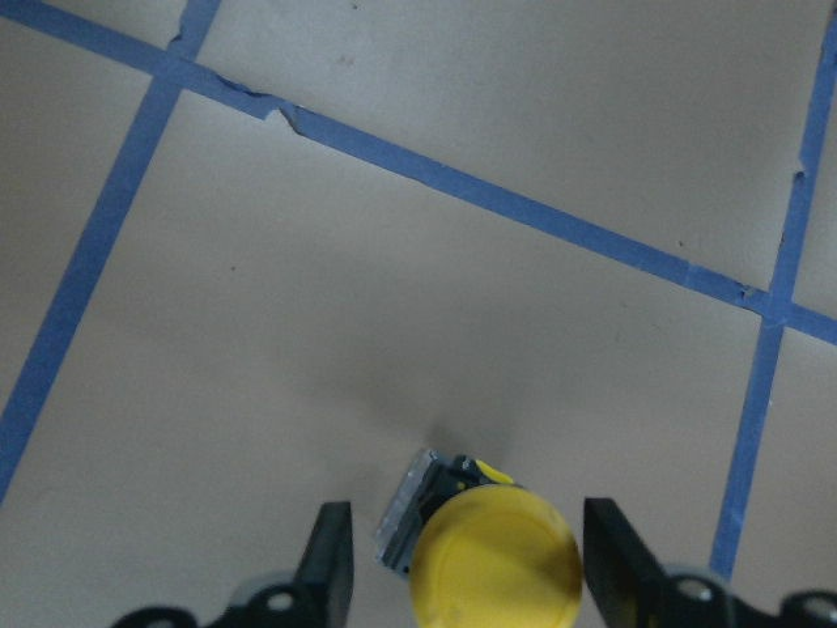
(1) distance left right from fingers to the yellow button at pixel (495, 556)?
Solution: 0.5 centimetres right
